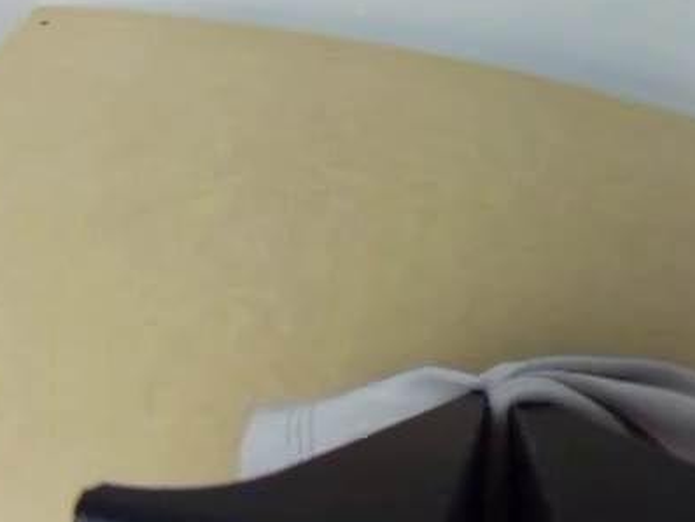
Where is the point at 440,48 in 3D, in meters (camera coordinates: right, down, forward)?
(0.064, -0.157, 0.425)

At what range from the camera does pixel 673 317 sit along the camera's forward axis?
27.6 centimetres

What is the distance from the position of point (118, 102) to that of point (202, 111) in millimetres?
55

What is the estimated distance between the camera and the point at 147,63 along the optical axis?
366 millimetres

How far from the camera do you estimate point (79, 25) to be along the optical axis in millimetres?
393

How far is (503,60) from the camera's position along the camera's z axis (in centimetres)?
42.7

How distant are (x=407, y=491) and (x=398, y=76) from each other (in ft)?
1.176

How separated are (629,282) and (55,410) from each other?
27.7 centimetres

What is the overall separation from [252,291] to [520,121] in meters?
0.210

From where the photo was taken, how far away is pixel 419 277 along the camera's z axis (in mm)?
279

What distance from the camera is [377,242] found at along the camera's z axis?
0.950ft

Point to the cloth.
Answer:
[678, 403]

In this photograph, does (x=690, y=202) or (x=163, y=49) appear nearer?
(x=690, y=202)

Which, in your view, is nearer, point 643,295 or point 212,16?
point 643,295

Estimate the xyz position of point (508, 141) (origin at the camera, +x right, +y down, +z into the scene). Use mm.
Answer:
(96, -73, 353)

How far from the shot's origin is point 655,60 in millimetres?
406

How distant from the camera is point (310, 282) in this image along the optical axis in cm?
27.1

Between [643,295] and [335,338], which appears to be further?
[643,295]
